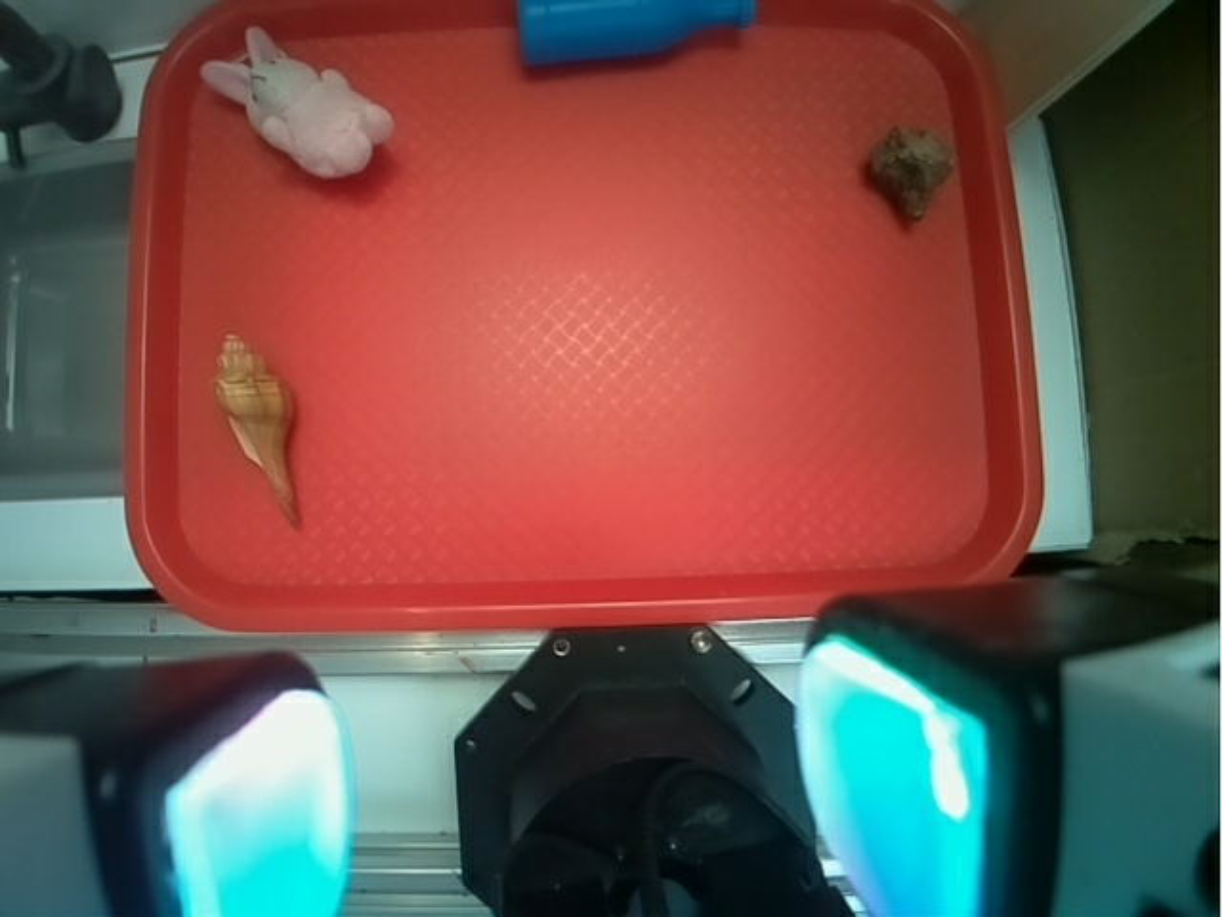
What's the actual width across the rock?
Approx. 3.6 cm
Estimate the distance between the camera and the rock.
Approx. 28.0 cm
